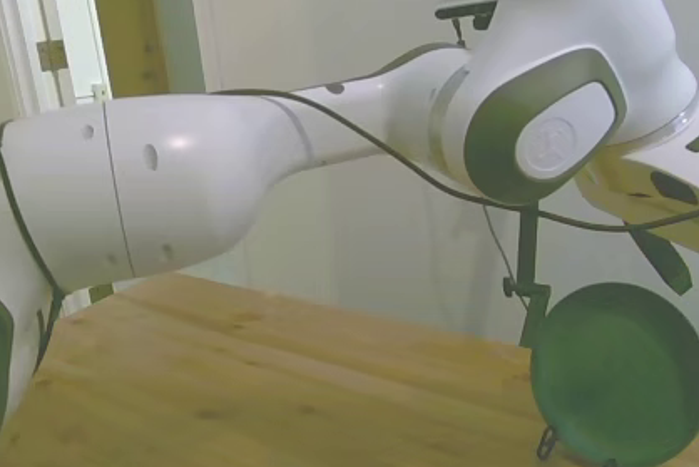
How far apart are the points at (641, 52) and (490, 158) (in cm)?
11.6
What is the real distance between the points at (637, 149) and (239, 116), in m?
0.269
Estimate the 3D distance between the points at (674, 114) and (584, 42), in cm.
8.6
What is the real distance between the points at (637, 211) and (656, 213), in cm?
2.3
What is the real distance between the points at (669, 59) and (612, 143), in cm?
6.2
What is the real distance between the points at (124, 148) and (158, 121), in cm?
2.4
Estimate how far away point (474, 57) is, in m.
0.428
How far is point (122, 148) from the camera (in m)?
0.345
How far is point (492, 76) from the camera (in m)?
0.406
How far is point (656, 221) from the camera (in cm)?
51.0
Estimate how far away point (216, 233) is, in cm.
36.9
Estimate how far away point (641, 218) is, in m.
0.527
